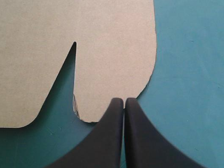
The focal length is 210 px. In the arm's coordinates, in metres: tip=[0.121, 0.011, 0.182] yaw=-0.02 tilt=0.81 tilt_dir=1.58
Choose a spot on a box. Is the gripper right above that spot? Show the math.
Box: at (62, 11)
Where the gripper would land: (124, 133)
Gap right in the image ≈ -0.084 m
Gap up in the image ≈ 0.152 m
Image right, in the arm's axes = (cos(yaw), sin(yaw)) = (cos(-0.02), sin(-0.02)) = (1.000, -0.020)
Image up, in the arm's axes = (-sin(yaw), cos(yaw)) = (0.020, 1.000)
Move = gap right × image right + gap up × image up = -0.084 × (1.000, -0.020) + 0.152 × (0.020, 1.000) = (-0.081, 0.154) m
Target = tip + move = (0.121, 0.011) + (-0.081, 0.154) = (0.040, 0.165) m
Length of the move = √((-0.081)² + 0.154²) = 0.174 m
Lined up (within 0.02 m)? 0.174 ≥ 0.02, so no
